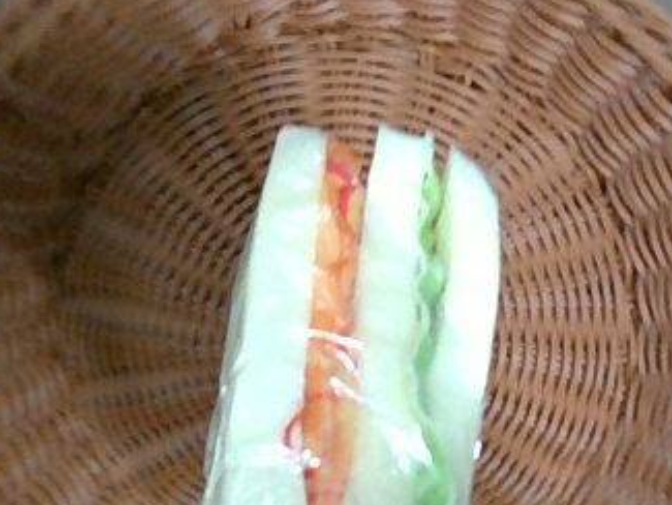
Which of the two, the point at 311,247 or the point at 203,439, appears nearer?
the point at 311,247

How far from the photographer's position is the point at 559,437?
0.973 feet

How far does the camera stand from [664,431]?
0.28 m

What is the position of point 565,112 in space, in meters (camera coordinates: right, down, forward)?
(0.084, -0.051, 0.289)

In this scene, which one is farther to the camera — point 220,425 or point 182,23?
point 182,23

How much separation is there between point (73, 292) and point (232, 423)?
0.649 ft

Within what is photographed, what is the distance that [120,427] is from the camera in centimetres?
30.8

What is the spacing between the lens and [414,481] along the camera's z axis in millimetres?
126

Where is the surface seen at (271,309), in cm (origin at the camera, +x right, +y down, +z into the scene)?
(-1.0, 1.0, 13.6)

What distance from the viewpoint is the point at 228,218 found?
30.2 centimetres

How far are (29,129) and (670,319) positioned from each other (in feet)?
0.76

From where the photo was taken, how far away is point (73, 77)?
0.923ft

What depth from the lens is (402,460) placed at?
12.7cm

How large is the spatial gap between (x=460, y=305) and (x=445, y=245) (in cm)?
1.2

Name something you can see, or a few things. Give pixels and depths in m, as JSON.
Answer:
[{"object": "basket", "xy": [23, 259], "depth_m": 0.296}]

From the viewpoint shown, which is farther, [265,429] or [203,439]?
[203,439]

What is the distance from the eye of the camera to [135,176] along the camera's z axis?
0.998ft

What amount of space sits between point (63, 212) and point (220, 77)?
74mm
